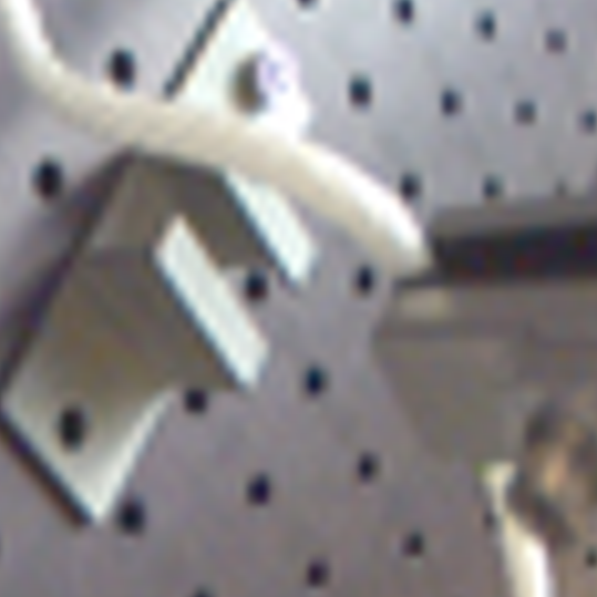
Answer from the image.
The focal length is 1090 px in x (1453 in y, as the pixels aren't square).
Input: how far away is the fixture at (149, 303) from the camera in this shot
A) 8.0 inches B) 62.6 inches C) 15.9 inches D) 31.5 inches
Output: A
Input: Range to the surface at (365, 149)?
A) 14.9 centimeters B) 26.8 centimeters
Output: B
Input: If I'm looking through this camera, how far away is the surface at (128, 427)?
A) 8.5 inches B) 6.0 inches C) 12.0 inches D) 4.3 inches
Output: A
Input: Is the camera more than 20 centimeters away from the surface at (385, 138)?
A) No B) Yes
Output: B
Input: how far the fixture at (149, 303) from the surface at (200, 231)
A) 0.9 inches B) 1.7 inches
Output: A
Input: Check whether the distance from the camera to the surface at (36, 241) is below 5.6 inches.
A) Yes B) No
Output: B
